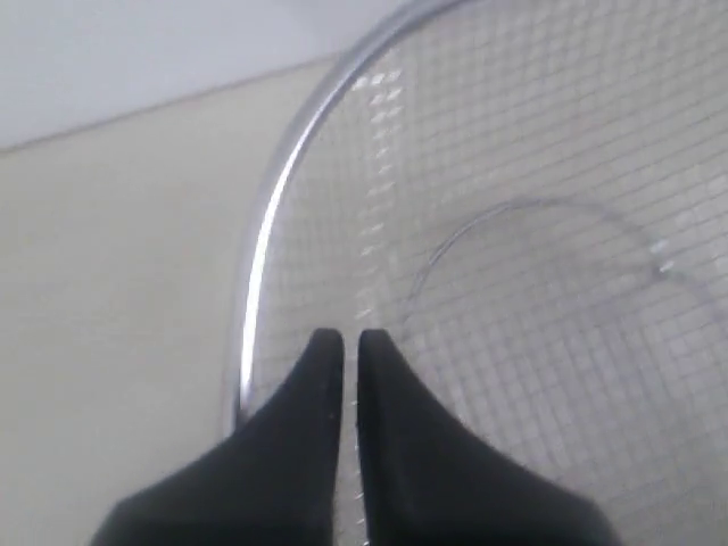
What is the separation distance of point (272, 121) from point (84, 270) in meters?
0.102

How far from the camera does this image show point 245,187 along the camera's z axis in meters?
0.245

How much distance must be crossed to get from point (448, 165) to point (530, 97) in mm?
50

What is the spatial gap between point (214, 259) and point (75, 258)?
0.190 feet

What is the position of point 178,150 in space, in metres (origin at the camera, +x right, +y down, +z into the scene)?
(-0.082, -0.043, 0.251)

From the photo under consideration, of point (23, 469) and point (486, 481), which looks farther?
point (23, 469)

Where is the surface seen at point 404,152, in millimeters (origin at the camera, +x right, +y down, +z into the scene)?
(20, -44, 257)

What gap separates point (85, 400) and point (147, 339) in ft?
0.103

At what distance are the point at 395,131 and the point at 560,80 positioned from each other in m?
0.080

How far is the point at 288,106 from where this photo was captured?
0.841 feet

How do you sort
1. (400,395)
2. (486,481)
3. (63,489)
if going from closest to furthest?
(486,481) → (400,395) → (63,489)

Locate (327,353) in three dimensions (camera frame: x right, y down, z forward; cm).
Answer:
(-0.7, 2.1, 11.1)

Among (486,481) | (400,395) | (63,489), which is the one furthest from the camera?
(63,489)

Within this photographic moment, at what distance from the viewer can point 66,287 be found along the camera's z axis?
0.232 m

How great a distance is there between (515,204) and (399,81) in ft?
0.255

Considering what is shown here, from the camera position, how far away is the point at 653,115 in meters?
0.258

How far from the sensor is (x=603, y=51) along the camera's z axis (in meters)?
0.263

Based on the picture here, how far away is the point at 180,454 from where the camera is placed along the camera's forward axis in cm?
21.1

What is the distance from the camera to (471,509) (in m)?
0.061

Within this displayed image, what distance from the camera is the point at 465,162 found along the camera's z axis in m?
0.256

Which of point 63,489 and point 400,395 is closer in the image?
point 400,395

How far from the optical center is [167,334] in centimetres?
22.5

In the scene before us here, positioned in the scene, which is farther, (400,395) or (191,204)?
(191,204)
